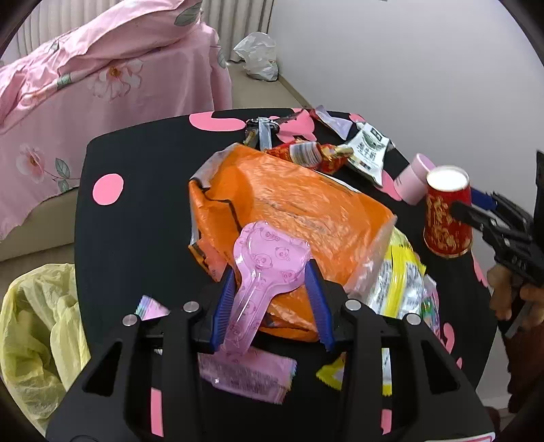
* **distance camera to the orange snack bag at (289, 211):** 0.140 meters
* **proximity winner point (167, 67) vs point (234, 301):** point (234, 301)
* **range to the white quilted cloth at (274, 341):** no white quilted cloth in view
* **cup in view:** yes
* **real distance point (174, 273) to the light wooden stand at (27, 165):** not in view
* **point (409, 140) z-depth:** 0.660 meters
